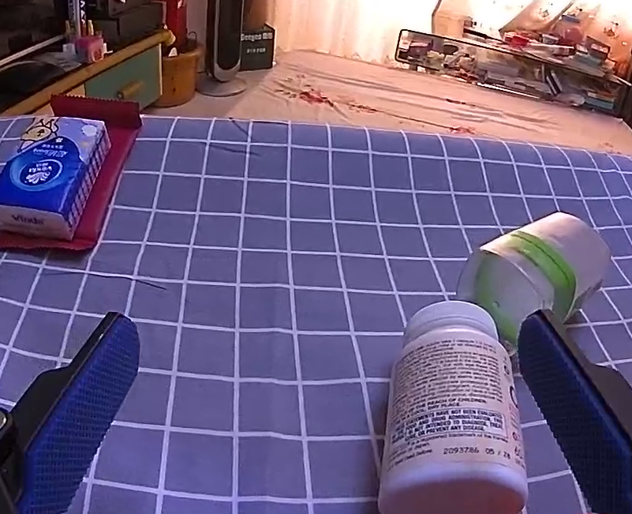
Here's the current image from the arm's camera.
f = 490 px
**Question:** i need the depth for the surface at [330, 14]
Roughly is fine.
**Answer:** 2458 millimetres

**Question:** If I'm looking through this camera, how far away is the surface at [193, 151]? Roughly is fine.
**Answer:** 296 millimetres

**Question:** depth of the surface at [221, 495]
Roughly is fine.
**Answer:** 153 millimetres

